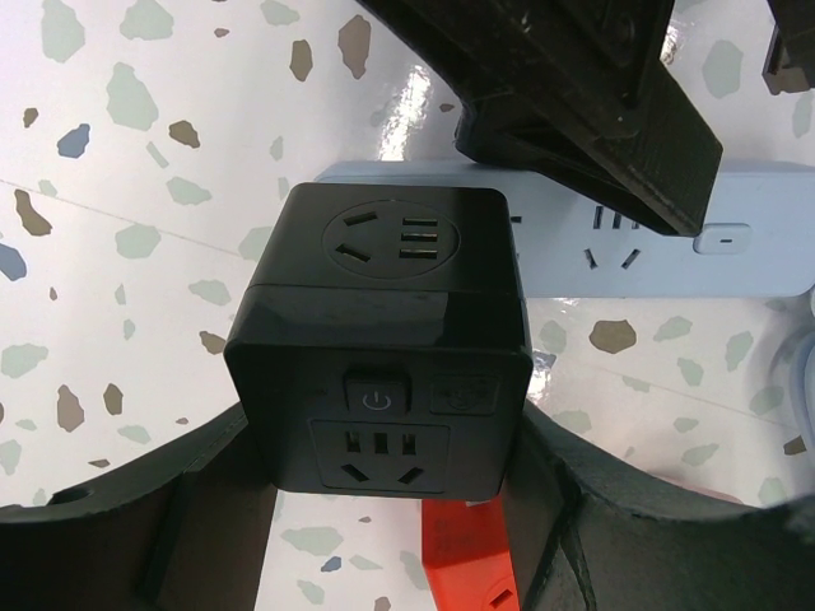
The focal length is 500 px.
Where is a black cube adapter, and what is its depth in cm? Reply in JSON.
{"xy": [380, 355], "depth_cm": 9.1}
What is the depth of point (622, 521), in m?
0.056
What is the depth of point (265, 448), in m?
0.114
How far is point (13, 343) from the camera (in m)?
0.205
